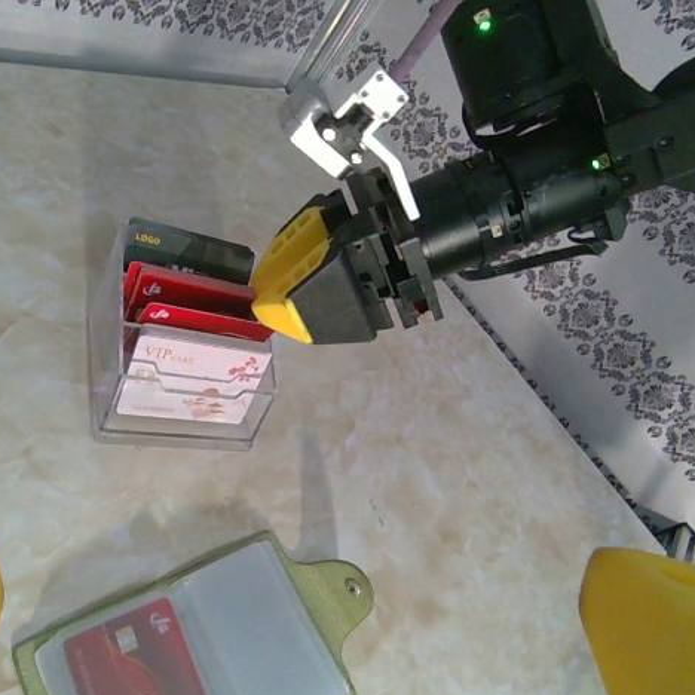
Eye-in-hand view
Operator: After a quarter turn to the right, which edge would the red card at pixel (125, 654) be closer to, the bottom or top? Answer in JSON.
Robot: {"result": "top"}
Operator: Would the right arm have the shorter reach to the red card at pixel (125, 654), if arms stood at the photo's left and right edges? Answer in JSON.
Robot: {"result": "no"}
